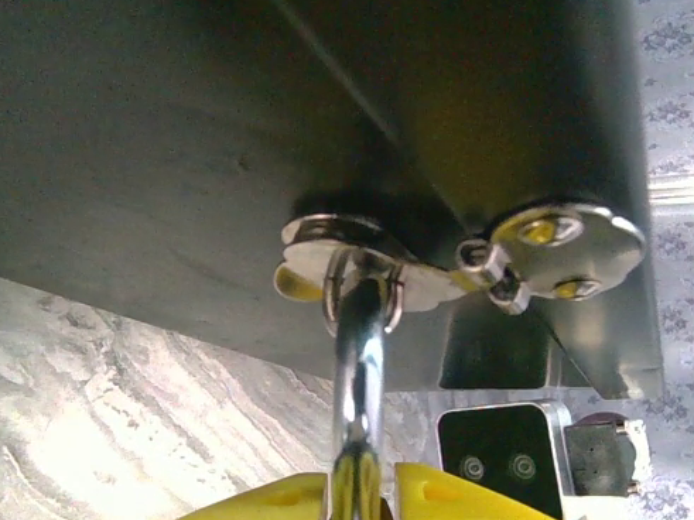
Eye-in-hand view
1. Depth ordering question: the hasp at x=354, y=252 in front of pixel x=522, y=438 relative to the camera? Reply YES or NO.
YES
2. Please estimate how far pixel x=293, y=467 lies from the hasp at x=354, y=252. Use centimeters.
About 12.2 cm apart.
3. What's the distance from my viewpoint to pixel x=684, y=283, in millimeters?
Roughly 729 mm from the viewpoint.
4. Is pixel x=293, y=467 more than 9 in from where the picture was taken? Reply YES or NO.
NO
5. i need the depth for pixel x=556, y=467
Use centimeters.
Approximately 17.1 cm.
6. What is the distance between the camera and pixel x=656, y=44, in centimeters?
60.4 cm, roughly.
